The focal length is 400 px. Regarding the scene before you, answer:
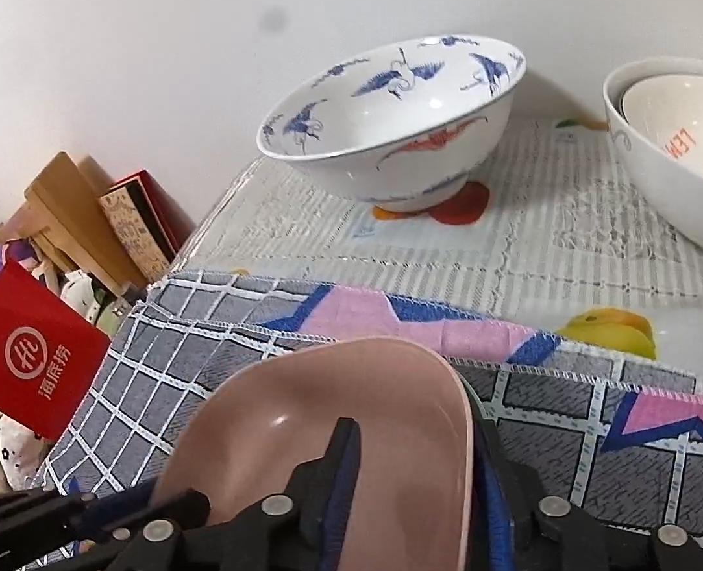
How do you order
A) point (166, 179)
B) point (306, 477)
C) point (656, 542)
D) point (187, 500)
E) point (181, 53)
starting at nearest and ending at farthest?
point (656, 542) < point (306, 477) < point (187, 500) < point (181, 53) < point (166, 179)

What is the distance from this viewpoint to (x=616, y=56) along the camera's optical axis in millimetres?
223

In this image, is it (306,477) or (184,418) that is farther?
(184,418)

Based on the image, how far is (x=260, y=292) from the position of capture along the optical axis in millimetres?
268

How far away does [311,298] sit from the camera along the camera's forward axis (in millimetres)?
237

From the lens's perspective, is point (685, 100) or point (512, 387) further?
point (685, 100)

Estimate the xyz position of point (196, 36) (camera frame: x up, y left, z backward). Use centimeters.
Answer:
(28.6, 18.8, -37.1)

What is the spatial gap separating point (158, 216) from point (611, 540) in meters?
0.718

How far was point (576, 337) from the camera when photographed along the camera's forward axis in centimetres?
15.6

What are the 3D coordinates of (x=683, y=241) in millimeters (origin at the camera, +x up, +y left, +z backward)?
(32, -186, -169)

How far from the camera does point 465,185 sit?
0.886 ft

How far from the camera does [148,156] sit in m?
0.569

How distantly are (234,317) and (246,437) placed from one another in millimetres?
107

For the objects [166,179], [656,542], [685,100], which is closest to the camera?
[656,542]

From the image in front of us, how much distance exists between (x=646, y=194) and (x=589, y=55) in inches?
6.06

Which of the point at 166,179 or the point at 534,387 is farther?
the point at 166,179

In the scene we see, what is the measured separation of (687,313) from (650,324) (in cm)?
2.3

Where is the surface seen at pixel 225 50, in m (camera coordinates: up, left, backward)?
(0.260, 0.148, -0.375)

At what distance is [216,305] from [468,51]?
0.867 feet

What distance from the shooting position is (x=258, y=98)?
41.1 cm

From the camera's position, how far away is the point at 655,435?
116 mm

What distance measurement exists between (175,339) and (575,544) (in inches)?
10.94

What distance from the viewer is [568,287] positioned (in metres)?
0.182
